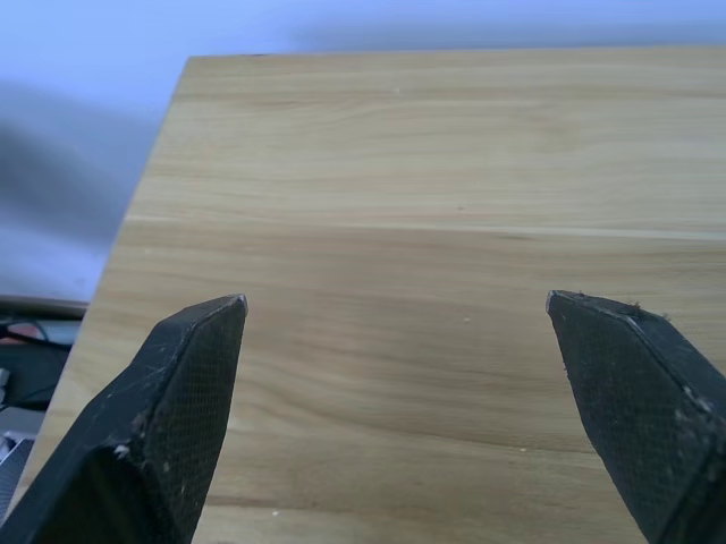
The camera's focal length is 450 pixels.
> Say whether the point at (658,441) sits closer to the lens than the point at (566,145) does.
Yep
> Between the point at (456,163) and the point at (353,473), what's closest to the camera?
The point at (353,473)
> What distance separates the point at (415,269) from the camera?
0.179m
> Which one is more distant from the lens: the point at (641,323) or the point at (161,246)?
The point at (161,246)
